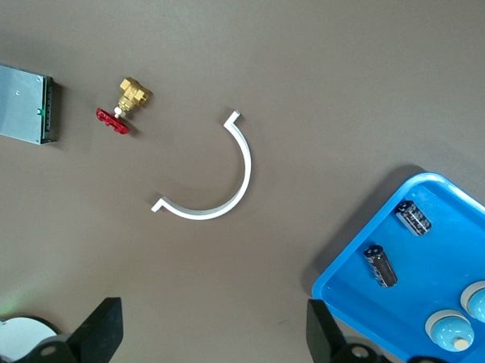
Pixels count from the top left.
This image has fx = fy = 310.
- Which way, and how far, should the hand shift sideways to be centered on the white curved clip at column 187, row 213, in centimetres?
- Left 6.2 cm
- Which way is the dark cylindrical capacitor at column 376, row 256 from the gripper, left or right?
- Right
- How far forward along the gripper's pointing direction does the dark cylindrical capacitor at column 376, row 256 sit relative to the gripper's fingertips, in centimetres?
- About 30.1 cm
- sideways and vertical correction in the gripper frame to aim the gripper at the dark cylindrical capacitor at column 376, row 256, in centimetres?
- Right 22.2 cm, down 5.3 cm
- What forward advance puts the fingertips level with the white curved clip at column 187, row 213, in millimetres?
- About 322 mm
